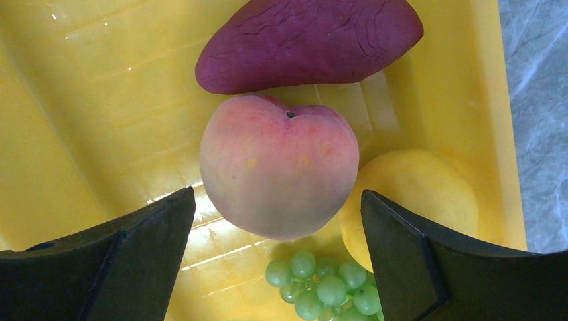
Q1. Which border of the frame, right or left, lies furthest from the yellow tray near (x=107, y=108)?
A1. right

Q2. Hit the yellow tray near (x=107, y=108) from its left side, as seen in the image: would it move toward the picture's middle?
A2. yes

